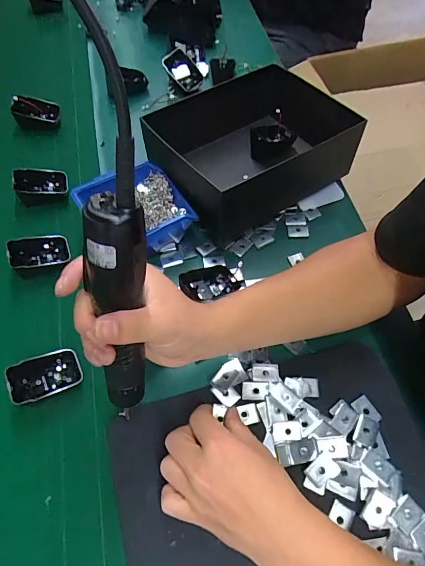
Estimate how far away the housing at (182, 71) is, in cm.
65.6
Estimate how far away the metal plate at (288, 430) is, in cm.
37.6
